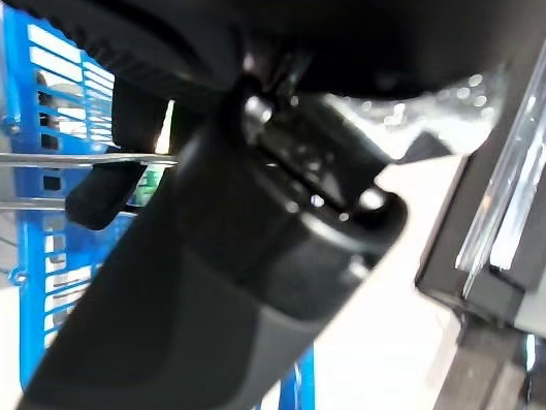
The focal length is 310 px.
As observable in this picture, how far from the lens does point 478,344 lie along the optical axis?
102.2 centimetres

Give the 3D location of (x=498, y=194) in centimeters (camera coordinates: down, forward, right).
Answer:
(-2.5, 83.3, 57.5)

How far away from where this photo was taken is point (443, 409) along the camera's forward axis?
1003 millimetres

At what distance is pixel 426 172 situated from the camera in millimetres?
887

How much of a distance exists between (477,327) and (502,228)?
43.7 centimetres

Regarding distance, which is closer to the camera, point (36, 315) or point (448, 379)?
point (36, 315)

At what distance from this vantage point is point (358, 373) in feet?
2.73

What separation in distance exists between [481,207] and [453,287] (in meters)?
0.23

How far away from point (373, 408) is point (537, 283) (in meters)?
0.58

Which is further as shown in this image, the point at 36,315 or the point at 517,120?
the point at 517,120

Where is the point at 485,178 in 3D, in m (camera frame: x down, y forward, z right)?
(-0.071, 0.885, 0.576)

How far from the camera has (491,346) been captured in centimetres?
99.5

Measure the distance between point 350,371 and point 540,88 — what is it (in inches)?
35.83

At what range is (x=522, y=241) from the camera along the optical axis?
81.1 cm

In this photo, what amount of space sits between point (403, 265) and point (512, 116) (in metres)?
0.51

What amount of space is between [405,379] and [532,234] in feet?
1.76

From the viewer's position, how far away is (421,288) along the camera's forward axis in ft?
2.95

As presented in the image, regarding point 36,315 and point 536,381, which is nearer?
point 36,315

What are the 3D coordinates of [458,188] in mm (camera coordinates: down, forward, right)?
(-46, 940, 537)

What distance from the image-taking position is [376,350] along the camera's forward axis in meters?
0.86

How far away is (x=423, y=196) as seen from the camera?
89.2cm
